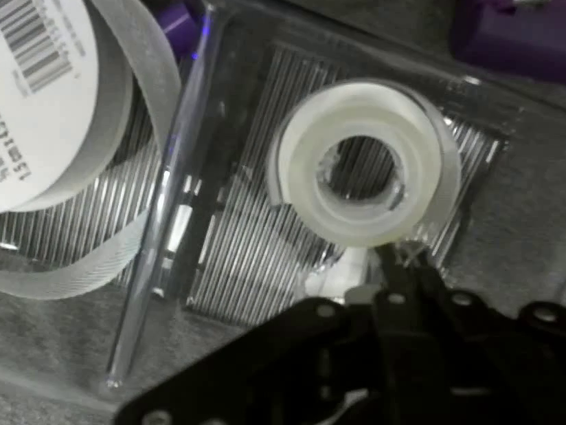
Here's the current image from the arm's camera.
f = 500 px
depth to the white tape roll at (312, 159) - 0.16 metres
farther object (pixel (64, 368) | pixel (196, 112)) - pixel (64, 368)
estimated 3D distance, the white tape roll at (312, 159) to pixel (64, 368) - 0.15 metres
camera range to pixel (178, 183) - 0.16 metres
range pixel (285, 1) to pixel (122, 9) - 0.05 metres
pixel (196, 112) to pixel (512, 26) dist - 0.09 metres
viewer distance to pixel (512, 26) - 0.13 metres
